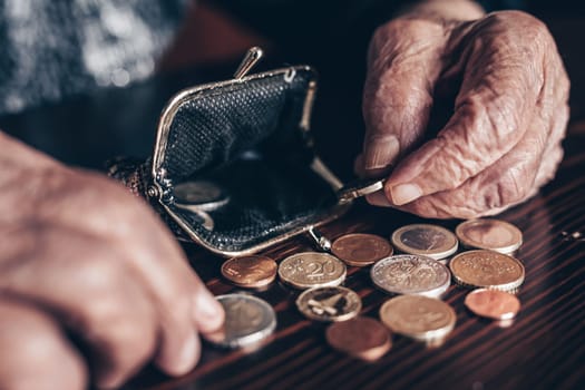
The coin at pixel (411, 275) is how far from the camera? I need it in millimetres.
302 millimeters.
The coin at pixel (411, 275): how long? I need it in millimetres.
26 millimeters.
